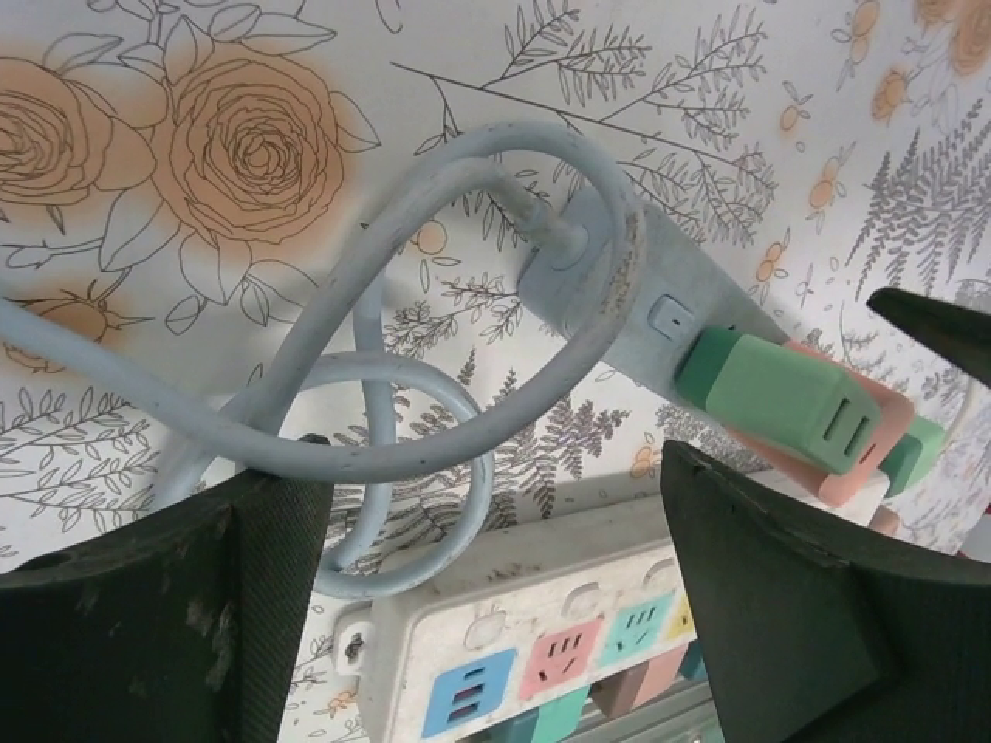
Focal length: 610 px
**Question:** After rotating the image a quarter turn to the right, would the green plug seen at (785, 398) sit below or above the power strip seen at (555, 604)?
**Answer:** below

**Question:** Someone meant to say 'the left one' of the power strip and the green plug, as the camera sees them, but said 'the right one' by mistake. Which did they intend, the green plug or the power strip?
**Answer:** the power strip

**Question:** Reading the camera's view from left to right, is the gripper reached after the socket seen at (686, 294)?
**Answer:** no

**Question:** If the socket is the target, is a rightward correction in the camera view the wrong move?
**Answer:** no

